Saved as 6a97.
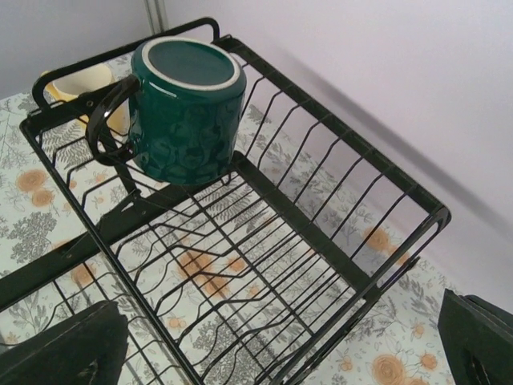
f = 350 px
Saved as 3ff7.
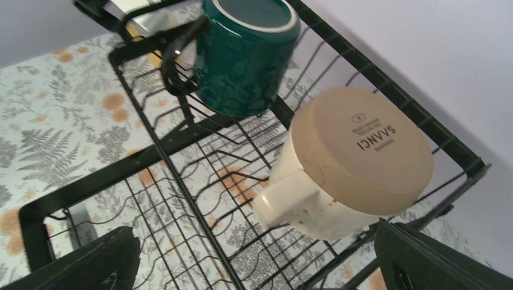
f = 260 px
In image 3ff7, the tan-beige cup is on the right.
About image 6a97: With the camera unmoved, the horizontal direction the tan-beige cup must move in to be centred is right.
